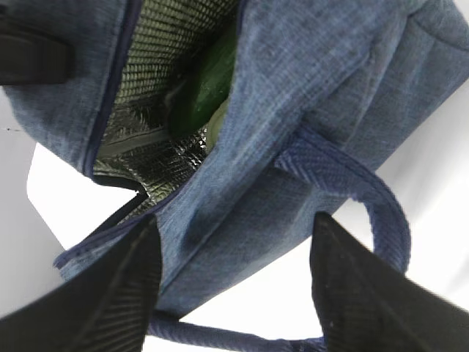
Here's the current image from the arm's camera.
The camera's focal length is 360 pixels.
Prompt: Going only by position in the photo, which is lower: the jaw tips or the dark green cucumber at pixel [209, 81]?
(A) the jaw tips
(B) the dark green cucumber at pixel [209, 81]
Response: A

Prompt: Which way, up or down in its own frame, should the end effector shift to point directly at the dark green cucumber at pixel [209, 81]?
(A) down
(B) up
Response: B

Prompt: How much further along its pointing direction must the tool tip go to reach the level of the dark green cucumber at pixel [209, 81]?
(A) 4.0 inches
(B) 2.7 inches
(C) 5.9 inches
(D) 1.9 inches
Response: C

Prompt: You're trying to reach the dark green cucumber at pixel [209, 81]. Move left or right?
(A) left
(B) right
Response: A

